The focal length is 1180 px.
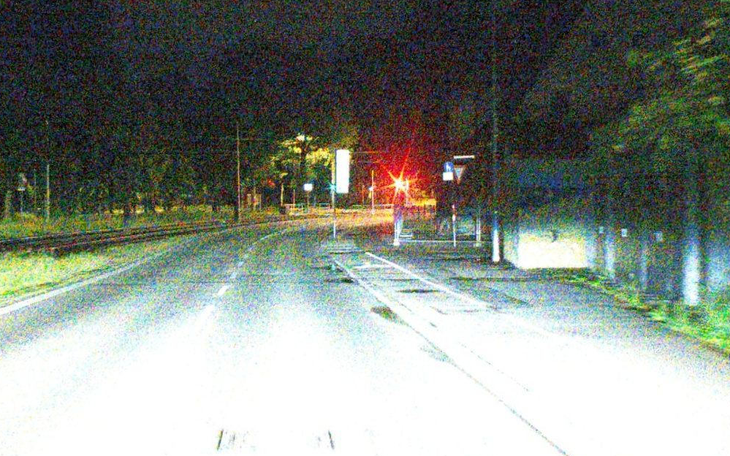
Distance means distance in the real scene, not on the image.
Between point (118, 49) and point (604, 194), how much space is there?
54.4 metres

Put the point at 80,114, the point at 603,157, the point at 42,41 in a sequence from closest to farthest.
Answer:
the point at 603,157 → the point at 42,41 → the point at 80,114

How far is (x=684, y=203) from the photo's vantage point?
19094 mm

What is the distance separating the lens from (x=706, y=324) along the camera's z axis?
1387cm

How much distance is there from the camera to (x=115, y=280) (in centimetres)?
2412

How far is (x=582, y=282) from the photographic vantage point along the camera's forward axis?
22295mm

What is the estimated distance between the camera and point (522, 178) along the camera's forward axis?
2973 centimetres

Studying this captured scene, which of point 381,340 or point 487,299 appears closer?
point 381,340

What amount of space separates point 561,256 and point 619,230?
456 centimetres

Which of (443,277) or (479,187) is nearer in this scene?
(443,277)

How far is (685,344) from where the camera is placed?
12215 mm

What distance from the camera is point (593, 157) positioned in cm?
2879

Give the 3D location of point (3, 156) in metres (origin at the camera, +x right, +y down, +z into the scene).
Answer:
(-18.38, -3.48, 59.14)

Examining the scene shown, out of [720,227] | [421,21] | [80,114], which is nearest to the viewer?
[720,227]

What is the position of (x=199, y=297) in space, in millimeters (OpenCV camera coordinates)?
(-2834, 1126, 20129)

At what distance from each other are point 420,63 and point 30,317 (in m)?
61.4

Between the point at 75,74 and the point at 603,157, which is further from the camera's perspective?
the point at 75,74

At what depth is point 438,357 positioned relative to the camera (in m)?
12.5

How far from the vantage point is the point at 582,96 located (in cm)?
5468

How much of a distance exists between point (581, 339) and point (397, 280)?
10.8 meters

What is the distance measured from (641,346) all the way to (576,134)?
18.3 metres

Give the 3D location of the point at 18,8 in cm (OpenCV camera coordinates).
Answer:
(-1843, -1115, 6192)

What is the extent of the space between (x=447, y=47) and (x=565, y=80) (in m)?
19.7
